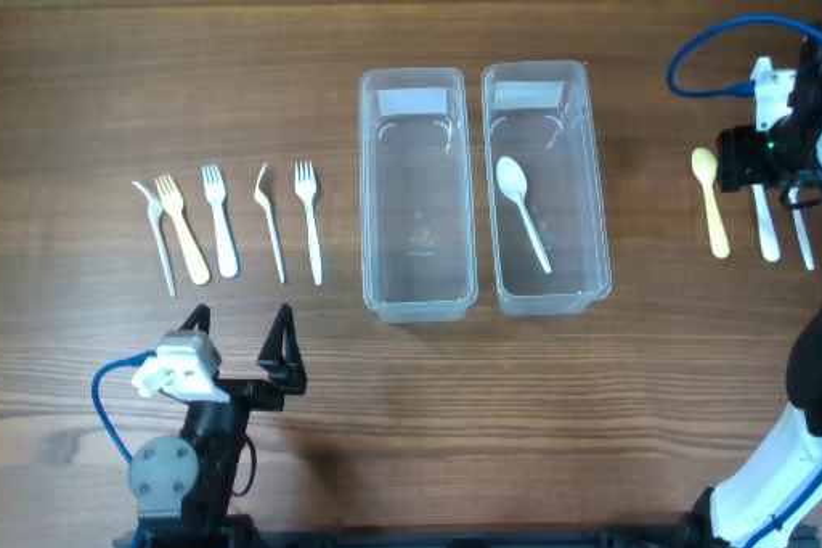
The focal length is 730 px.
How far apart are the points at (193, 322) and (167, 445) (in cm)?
17.9
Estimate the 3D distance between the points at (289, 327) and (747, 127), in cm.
52.8
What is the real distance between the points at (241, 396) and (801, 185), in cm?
62.3
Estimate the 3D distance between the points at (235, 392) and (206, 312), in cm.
12.8
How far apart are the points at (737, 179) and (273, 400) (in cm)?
53.5
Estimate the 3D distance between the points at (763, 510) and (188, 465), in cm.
48.1
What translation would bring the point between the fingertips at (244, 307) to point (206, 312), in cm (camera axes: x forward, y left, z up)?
1.6, 4.4, -0.5
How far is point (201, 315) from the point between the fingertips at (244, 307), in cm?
4.8
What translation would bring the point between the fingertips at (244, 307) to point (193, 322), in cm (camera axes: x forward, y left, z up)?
-0.4, 5.1, -1.5
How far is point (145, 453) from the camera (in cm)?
59.2
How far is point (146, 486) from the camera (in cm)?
58.2
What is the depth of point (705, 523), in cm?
69.8
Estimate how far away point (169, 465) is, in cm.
58.8
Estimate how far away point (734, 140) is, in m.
0.789
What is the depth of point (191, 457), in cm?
59.1
